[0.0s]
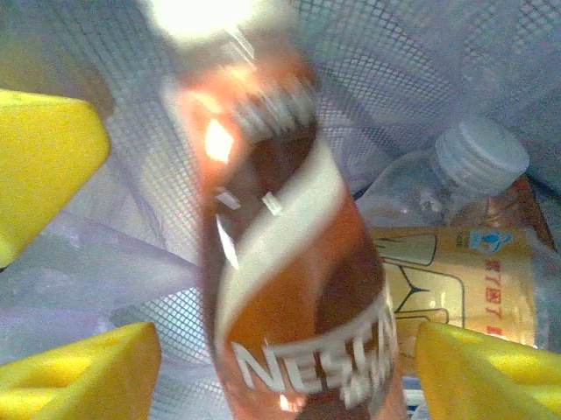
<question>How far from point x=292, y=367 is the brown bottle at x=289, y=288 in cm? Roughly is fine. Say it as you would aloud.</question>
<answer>Two centimetres</answer>
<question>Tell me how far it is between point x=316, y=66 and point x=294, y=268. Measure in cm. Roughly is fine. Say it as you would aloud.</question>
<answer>Nine centimetres</answer>
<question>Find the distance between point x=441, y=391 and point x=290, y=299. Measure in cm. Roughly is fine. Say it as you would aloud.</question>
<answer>Four centimetres</answer>
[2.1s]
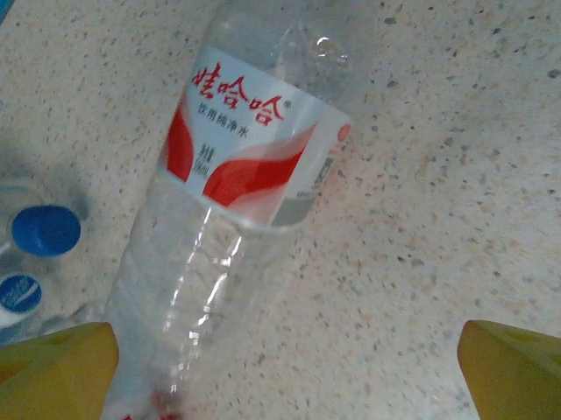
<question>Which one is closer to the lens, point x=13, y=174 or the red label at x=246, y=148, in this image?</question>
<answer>The red label at x=246, y=148</answer>
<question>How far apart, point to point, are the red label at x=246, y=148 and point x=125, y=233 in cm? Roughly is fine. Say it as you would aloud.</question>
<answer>Fourteen centimetres</answer>
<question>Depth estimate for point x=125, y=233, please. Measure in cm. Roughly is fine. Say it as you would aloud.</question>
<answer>Twenty-two centimetres</answer>
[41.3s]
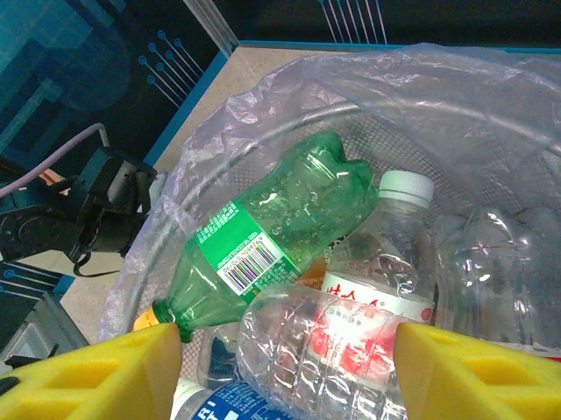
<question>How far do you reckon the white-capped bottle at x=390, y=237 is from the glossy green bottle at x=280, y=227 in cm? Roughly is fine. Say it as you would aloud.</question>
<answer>Six centimetres</answer>
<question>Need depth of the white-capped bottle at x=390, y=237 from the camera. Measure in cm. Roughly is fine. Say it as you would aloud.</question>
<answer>Nineteen centimetres</answer>
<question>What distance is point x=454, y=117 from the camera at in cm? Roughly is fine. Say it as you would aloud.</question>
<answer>Sixteen centimetres</answer>
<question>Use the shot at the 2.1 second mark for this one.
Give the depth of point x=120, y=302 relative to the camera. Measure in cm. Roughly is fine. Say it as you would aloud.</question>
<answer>Fifteen centimetres</answer>
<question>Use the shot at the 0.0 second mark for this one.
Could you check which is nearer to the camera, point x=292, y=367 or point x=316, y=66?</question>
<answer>Point x=292, y=367</answer>
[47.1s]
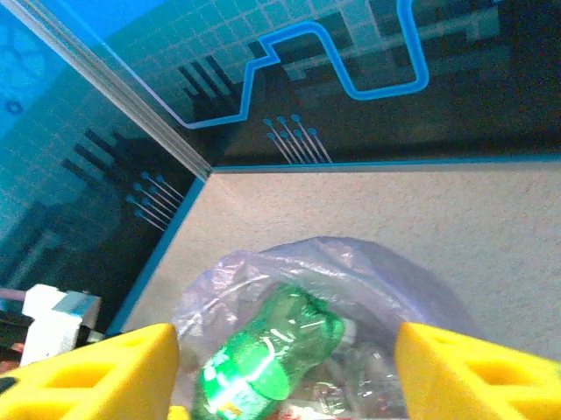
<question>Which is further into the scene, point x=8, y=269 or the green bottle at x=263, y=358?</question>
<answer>Point x=8, y=269</answer>
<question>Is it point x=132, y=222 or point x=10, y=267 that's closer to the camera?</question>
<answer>Point x=10, y=267</answer>
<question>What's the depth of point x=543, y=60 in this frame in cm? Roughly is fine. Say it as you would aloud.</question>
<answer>Forty centimetres</answer>
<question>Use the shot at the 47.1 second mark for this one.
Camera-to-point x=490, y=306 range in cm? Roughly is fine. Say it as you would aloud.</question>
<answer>Forty-three centimetres</answer>
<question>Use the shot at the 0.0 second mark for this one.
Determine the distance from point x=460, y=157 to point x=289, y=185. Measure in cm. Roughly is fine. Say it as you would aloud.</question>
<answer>Thirteen centimetres</answer>
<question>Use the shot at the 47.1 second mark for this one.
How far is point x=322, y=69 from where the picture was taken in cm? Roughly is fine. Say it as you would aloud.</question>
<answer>Fifty-five centimetres</answer>
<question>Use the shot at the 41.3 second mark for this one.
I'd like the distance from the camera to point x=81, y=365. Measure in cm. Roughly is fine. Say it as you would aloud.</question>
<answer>Seven centimetres</answer>
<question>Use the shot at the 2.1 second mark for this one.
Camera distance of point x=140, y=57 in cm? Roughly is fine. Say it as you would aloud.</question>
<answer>Twenty centimetres</answer>
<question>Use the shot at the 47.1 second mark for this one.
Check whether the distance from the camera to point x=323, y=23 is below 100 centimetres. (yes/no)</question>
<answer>Yes</answer>
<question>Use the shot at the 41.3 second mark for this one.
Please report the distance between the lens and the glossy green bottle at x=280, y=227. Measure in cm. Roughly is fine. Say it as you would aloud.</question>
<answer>Eighteen centimetres</answer>
